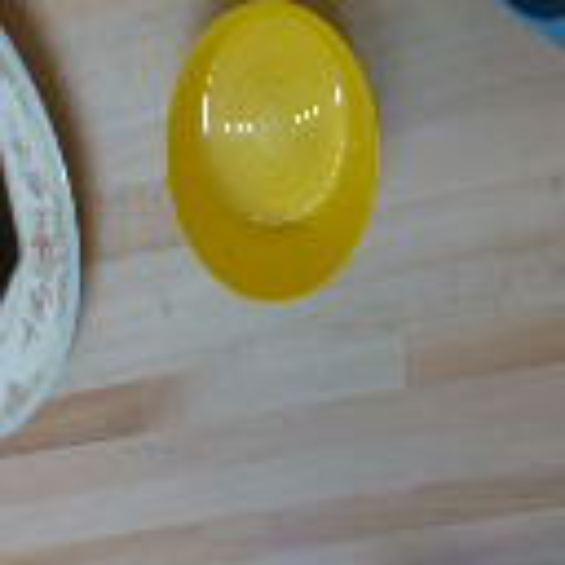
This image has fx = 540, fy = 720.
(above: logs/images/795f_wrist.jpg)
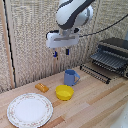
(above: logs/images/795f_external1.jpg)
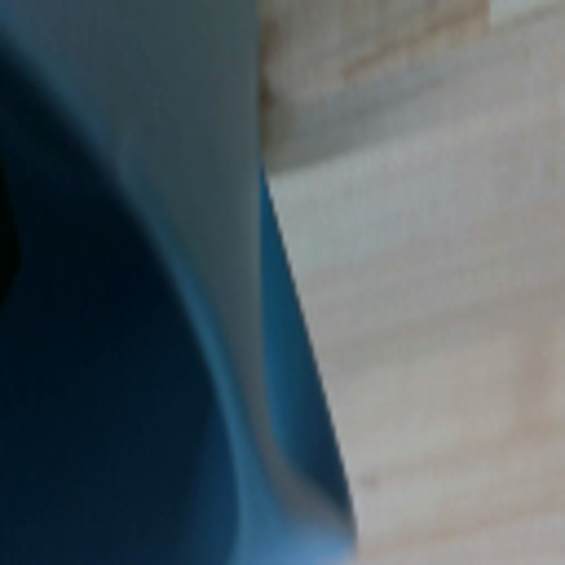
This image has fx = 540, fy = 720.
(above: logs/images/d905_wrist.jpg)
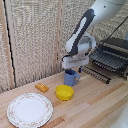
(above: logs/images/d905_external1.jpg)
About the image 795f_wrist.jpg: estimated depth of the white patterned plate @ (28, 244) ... 0.367 m.
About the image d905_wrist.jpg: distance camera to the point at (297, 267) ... 0.157 m.
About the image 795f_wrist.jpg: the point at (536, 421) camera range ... 0.413 m.
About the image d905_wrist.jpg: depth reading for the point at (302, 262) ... 0.157 m.
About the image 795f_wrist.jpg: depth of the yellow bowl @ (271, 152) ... 0.345 m.
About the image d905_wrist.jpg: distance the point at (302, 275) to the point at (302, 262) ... 0.004 m.
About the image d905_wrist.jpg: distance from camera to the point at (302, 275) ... 0.159 m.
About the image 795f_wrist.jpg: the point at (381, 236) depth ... 0.362 m.
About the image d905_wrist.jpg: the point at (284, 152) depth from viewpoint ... 0.141 m.
